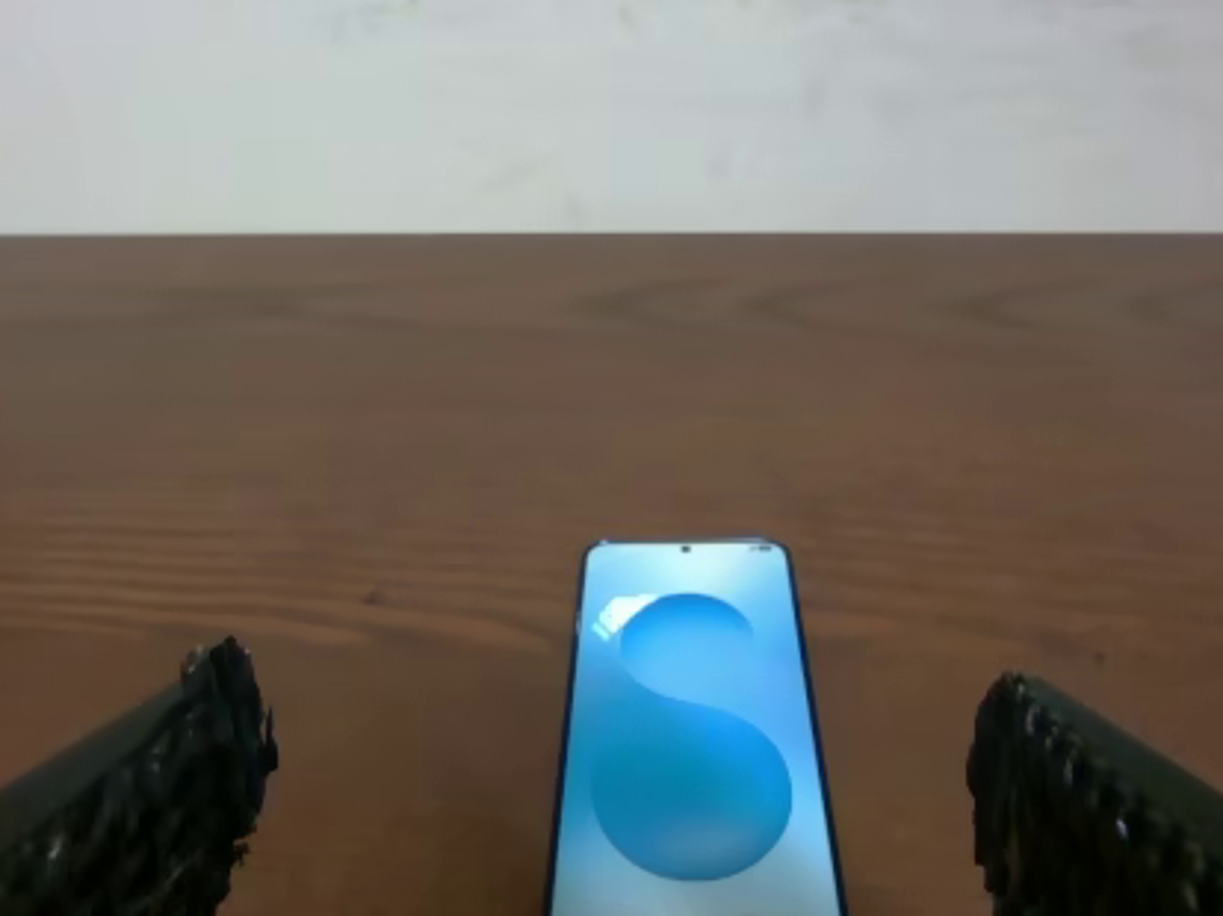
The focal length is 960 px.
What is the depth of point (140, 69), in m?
0.579
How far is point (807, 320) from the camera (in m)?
0.515
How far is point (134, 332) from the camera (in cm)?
52.5
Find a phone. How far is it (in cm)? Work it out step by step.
Location: (692, 825)
Endpoints: (565, 729), (816, 729)
Apparent span = 816 - 565 = 251 px
Actual span ≈ 7.4 cm
Distance from the camera = focal length × actual span / apparent span = 960 × 7.4 / 251 = 28.3 cm
